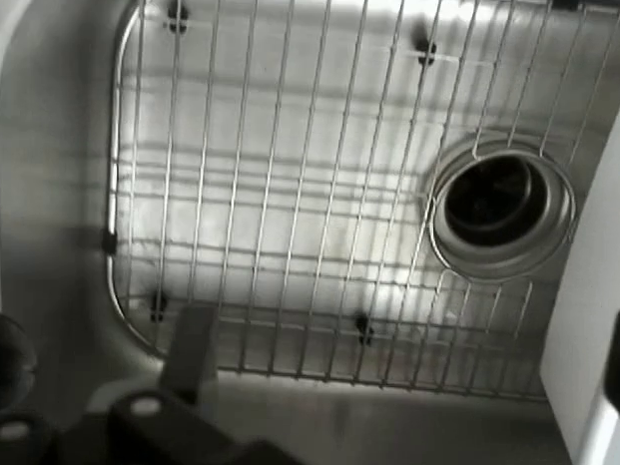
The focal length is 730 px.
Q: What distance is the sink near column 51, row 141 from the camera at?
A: Its depth is about 46.1cm.
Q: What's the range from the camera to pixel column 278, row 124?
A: It's 58.8cm away.
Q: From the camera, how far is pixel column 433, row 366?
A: The depth is 68.7cm.
